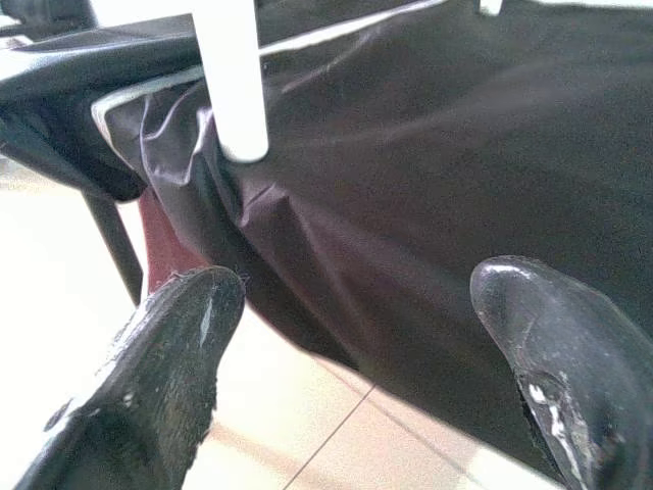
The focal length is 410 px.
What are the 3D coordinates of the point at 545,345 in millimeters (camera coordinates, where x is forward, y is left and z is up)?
(73, -39, -19)

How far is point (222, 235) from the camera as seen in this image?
0.22 m

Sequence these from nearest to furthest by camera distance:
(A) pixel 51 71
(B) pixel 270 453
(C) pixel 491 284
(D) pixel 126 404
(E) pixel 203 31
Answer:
(D) pixel 126 404
(C) pixel 491 284
(E) pixel 203 31
(A) pixel 51 71
(B) pixel 270 453

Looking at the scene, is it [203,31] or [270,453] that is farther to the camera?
[270,453]

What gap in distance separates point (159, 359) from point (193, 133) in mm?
202

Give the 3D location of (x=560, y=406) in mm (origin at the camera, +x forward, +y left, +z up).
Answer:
(69, -39, -28)

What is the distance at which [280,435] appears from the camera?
753mm

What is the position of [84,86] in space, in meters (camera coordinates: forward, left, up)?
(0.311, 0.183, 0.115)

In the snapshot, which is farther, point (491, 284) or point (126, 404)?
point (491, 284)

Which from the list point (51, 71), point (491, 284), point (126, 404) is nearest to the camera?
point (126, 404)

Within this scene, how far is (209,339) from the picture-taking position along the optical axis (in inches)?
3.13

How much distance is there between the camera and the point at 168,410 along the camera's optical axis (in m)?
0.07

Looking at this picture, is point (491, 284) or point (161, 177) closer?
point (491, 284)

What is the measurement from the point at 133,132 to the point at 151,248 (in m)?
0.14

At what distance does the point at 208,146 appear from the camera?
0.23 meters

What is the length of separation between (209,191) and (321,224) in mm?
68

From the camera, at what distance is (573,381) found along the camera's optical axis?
0.07 meters

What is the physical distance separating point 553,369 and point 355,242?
12.4 cm

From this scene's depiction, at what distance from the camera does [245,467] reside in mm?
716

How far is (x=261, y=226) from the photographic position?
0.21 metres

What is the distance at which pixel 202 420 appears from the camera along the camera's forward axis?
0.248 ft

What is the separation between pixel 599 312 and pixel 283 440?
2.549 feet
